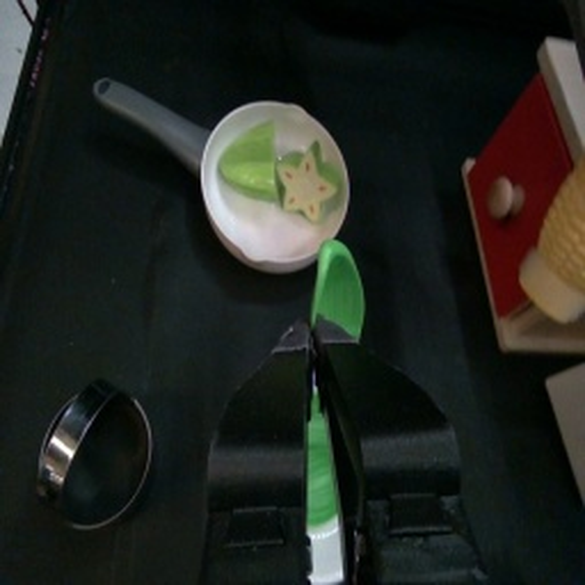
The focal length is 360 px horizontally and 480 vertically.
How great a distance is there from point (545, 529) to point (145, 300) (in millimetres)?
322

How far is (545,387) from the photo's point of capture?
0.309 metres

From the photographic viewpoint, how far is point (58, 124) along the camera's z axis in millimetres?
302

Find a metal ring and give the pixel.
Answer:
(87,439)

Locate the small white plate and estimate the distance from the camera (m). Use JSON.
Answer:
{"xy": [231, 218], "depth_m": 0.299}

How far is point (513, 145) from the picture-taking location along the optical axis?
0.295 m

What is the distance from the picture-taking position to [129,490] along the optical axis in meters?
0.208

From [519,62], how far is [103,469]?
56.3 centimetres

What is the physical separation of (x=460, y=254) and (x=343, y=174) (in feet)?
0.429

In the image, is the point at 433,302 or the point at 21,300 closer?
the point at 21,300

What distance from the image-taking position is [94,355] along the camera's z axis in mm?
242

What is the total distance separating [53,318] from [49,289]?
0.019 metres

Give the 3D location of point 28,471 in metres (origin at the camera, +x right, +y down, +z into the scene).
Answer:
(-0.157, 0.080, 0.210)

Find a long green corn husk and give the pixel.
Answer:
[334,286]

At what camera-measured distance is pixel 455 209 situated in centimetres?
36.1

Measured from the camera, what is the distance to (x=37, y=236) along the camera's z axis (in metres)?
0.263

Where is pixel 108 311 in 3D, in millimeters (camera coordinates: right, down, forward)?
(-133, 11, 255)

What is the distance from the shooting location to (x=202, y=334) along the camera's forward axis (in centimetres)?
26.3

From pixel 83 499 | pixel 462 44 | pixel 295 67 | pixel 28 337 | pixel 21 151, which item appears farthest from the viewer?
pixel 462 44

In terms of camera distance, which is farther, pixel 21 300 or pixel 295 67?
pixel 295 67
